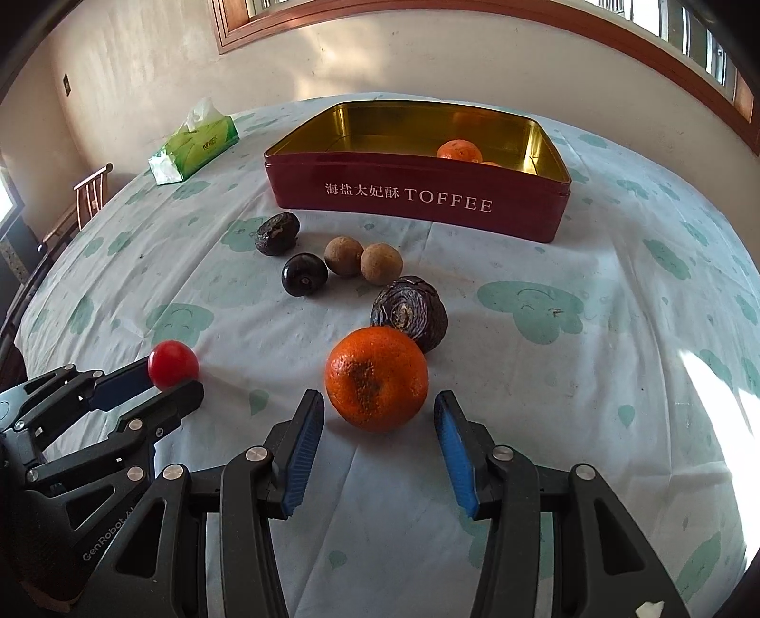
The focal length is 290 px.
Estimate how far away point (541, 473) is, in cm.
6.8
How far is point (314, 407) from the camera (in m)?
0.11
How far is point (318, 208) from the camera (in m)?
0.22
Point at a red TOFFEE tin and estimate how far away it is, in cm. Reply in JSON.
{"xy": [418, 195], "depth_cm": 18.8}
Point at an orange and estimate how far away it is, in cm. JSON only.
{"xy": [376, 378], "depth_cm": 10.2}
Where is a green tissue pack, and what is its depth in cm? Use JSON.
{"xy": [195, 147], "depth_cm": 31.0}
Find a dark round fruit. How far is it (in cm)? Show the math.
Pixel: (304, 274)
Opposite edges: (302, 253), (307, 295)
Size in the image = sqrt((307 - 302)^2 + (295 - 253)^2) = 42 px
Physical size ≈ 2.4 cm
Distance from the camera = focal length * physical size / size in the image = 290 * 2.4 / 42 = 16.6 cm
